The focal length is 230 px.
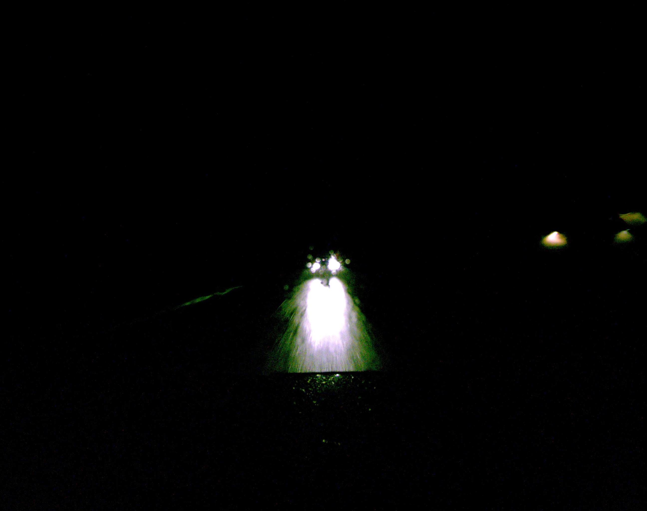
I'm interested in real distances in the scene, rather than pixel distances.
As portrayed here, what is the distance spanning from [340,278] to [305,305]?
925 cm

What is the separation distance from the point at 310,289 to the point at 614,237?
71201 mm

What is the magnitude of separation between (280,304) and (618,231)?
244 ft

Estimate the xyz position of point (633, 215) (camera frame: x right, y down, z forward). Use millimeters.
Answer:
(85545, -11726, 63034)

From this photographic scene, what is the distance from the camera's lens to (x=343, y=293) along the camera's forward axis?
10.2m

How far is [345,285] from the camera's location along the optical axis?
12.8 meters

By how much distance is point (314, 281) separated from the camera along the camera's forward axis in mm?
15291

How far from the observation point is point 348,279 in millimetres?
16243

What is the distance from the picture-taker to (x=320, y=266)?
1866 centimetres

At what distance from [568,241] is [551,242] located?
11.7 feet

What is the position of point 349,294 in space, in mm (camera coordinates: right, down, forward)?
(1073, 1566, 9737)

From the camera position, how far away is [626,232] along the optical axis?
155 feet

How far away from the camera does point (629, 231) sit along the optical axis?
155ft

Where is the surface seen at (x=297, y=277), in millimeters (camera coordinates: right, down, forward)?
(-2206, 1594, 18572)

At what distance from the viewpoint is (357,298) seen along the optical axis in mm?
8861

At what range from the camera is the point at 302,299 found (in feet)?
30.0

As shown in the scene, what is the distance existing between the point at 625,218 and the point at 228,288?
105m
